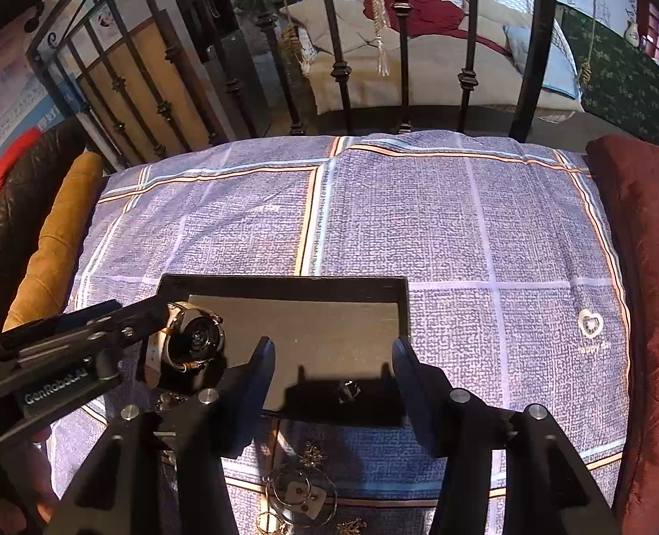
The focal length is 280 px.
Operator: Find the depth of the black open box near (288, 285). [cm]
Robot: 19.8 cm
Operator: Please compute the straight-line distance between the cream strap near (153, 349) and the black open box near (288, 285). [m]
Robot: 0.110 m
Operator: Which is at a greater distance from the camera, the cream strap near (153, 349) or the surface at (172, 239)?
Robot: the surface at (172, 239)
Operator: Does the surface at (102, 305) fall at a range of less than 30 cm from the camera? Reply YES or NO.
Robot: YES
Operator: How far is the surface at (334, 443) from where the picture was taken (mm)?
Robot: 166 mm
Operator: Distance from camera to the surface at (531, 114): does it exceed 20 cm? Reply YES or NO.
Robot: YES
